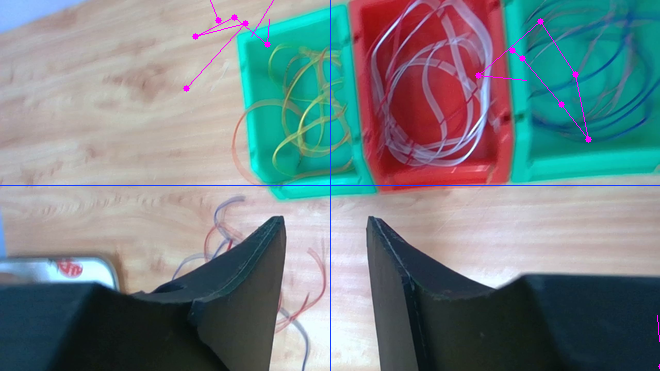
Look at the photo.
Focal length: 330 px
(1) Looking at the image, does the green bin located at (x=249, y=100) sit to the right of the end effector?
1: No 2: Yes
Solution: 1
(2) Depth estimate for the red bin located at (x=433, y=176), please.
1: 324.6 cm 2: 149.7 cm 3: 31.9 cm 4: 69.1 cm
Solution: 3
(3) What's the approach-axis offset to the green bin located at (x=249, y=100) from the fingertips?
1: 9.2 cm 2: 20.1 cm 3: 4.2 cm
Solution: 2
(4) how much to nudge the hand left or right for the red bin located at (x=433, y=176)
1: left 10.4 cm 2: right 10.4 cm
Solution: 2
